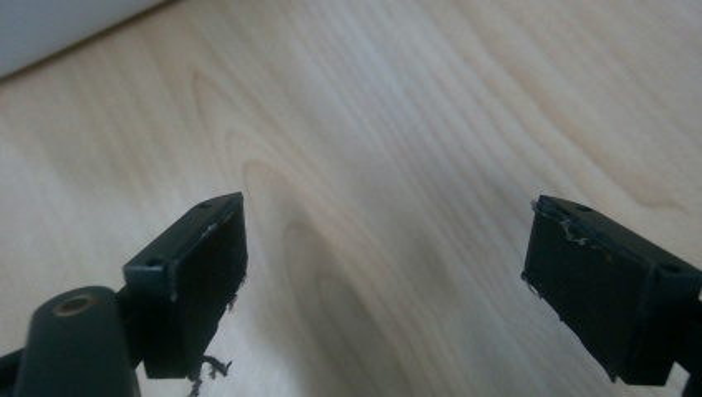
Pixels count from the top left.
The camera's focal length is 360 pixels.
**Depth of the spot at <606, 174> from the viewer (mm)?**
141

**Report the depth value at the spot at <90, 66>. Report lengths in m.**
0.149

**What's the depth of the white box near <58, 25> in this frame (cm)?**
13.6

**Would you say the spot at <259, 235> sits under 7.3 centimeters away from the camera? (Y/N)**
N

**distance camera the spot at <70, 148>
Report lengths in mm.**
139

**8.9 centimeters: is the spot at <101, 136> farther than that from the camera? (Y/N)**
Y

